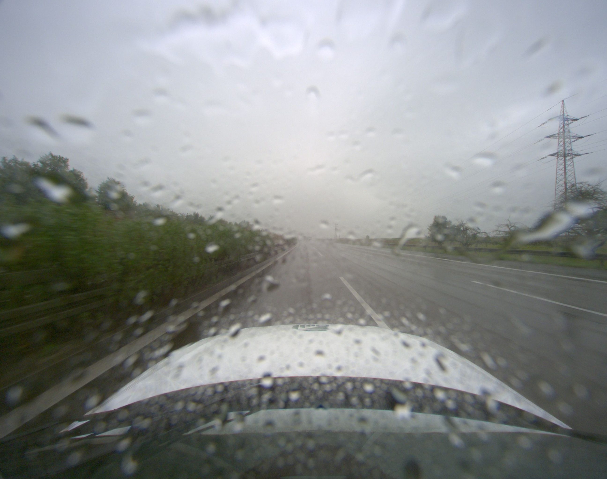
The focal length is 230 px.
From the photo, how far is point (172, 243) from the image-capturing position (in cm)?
576

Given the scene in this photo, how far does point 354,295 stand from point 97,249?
535cm

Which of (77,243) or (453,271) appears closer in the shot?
(77,243)

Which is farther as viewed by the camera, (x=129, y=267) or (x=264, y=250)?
(x=264, y=250)

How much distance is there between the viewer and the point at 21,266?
124 inches

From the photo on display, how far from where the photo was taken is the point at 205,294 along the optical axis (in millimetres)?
6468

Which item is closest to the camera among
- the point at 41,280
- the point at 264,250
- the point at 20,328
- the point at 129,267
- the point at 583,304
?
the point at 20,328

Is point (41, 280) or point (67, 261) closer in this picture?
point (41, 280)

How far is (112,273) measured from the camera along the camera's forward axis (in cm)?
403

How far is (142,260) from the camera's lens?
4.53 meters

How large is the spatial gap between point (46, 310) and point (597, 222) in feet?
133

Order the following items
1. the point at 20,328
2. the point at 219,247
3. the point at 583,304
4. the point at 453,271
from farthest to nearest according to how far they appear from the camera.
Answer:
1. the point at 453,271
2. the point at 219,247
3. the point at 583,304
4. the point at 20,328

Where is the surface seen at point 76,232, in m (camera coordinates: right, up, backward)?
(-3.65, 0.09, -3.59)

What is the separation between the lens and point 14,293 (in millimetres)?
2858

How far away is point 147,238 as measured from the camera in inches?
201

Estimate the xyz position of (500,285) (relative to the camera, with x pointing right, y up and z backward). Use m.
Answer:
(5.99, -1.46, -7.06)

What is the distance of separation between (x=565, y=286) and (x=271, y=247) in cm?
1828

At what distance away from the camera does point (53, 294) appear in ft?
12.7

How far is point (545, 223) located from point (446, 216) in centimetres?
2973

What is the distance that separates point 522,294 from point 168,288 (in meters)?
8.86

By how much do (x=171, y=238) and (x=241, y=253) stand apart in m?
5.39

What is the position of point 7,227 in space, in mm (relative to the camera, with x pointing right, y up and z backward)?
(-4379, 150, -3312)

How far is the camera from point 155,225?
17.5 feet
